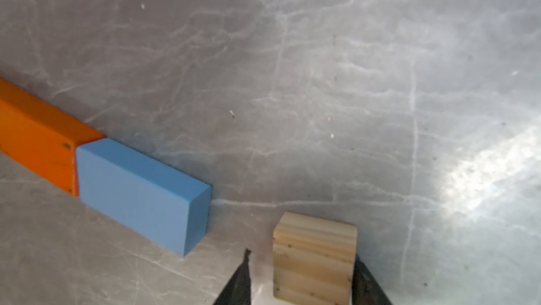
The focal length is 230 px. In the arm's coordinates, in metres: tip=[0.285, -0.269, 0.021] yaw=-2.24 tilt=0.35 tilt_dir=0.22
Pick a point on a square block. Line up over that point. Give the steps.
Square block: at (313, 264)
Spot straight below the gripper: (303, 275)
Offset right in the picture ≈ 0.006 m
Offset up in the picture ≈ 0.012 m
Picture right, in the arm's axes = (cos(yaw), sin(yaw)) = (cos(-2.24), sin(-2.24)) = (-0.620, -0.784)
Picture up, in the arm's axes = (-sin(yaw), cos(yaw)) = (0.784, -0.620)
Move = offset right * picture right + offset up * picture up = 0.006 * (-0.620, -0.784) + 0.012 * (0.784, -0.620) = (0.006, -0.012) m
Target = tip + move = (0.285, -0.269) + (0.006, -0.012) = (0.291, -0.281) m
Length of the move = sqrt(0.006^2 + (-0.012)^2) = 0.013 m
Lined up to begin with (within 0.02 m)? 0.013 < 0.02, so yes
